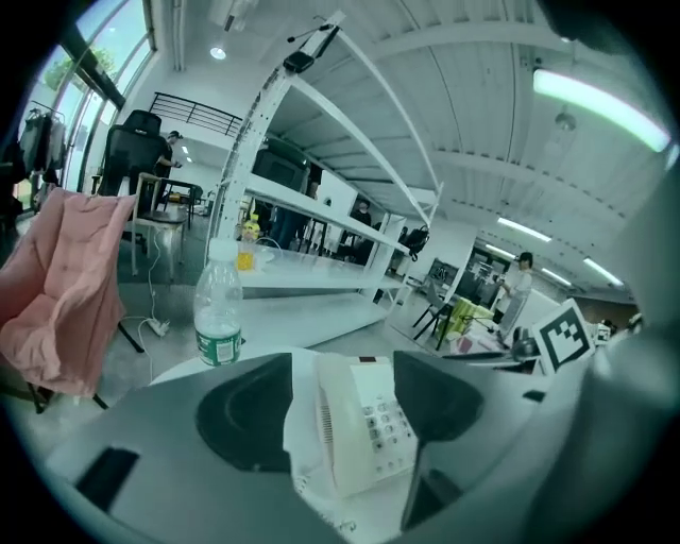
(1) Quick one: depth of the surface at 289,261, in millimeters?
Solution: 1001
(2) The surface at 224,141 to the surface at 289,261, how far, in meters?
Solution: 6.149
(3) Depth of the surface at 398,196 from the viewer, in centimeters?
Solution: 132.2
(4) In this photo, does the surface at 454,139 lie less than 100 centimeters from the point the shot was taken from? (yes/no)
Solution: No.
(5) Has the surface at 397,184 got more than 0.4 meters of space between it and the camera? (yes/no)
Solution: Yes.
